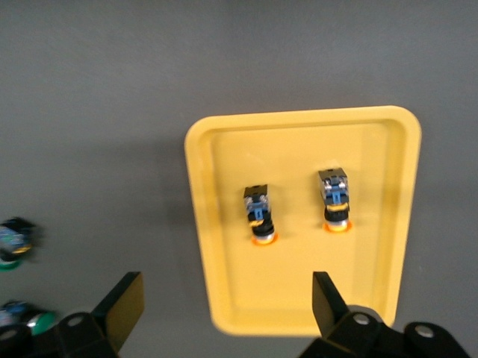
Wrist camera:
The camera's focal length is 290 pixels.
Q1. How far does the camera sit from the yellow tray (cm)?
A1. 45.0cm

